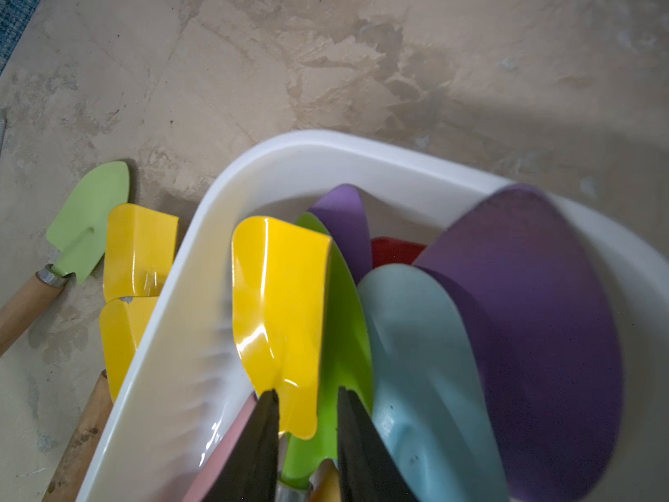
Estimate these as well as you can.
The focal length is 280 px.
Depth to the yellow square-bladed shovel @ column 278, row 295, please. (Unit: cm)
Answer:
About 10.7 centimetres from the camera.
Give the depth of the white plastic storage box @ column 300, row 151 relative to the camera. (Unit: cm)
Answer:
Depth: 11.0 centimetres.
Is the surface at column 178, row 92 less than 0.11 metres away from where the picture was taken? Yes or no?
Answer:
no
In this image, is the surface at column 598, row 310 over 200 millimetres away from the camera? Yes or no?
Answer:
no
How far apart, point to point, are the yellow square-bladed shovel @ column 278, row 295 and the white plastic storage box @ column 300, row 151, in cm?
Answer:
5.3 centimetres or so.
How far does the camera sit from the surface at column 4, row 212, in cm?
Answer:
26.5 centimetres or so.
